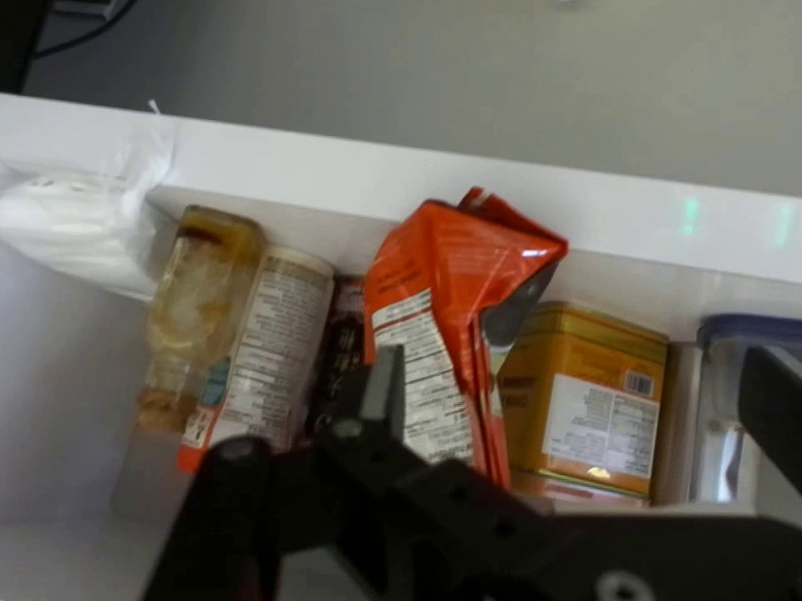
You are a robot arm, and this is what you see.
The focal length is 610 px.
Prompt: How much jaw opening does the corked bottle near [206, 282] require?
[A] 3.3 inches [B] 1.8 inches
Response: B

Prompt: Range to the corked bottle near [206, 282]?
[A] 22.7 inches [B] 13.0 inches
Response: B

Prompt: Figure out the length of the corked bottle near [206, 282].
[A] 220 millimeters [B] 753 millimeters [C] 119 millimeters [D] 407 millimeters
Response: C

